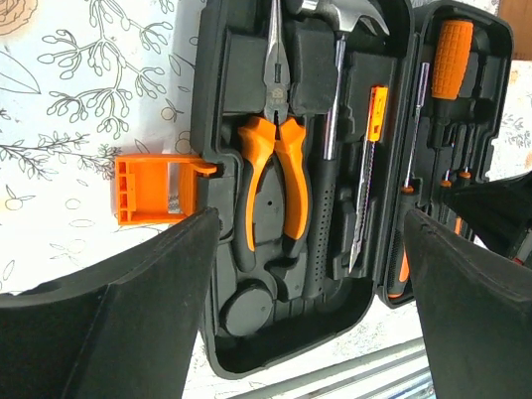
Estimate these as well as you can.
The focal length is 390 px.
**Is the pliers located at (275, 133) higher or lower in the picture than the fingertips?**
higher

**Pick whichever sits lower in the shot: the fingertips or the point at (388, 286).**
the point at (388, 286)

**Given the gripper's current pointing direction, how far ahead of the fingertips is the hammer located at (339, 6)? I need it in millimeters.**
136mm

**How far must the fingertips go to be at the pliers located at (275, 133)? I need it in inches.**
3.4in

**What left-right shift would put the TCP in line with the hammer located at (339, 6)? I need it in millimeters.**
17mm to the right

